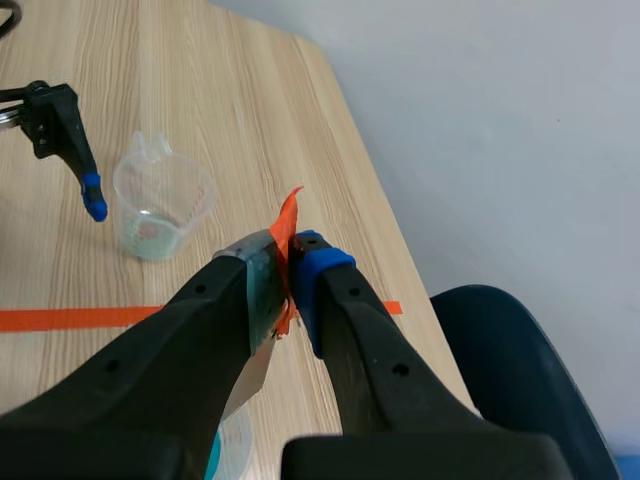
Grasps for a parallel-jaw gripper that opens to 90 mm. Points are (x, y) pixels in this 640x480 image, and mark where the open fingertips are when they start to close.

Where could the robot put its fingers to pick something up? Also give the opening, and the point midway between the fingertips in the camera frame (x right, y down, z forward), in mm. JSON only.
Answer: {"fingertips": [[81, 202], [150, 213]], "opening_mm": 59, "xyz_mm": [-198, -28, 370]}

